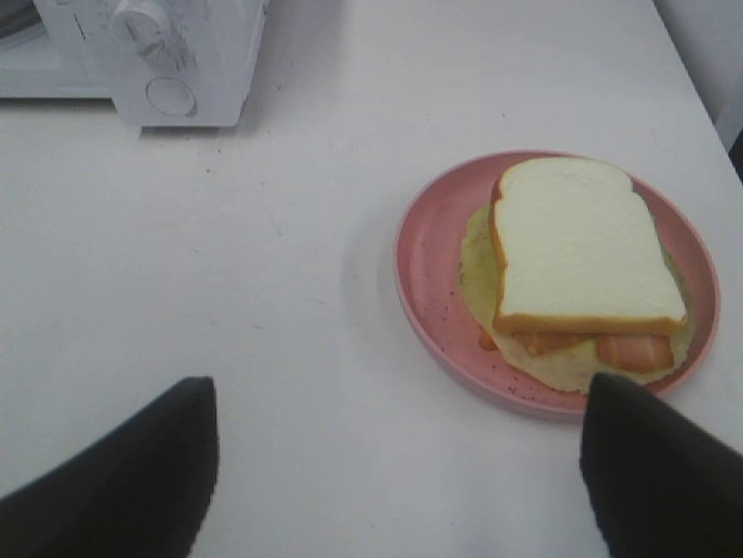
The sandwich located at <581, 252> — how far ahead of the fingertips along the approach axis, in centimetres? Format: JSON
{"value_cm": 25.7}
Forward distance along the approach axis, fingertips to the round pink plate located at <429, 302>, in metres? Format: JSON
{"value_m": 0.279}
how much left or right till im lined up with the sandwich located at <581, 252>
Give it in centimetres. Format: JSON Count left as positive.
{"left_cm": -11.7}
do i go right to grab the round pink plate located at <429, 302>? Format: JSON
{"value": true}
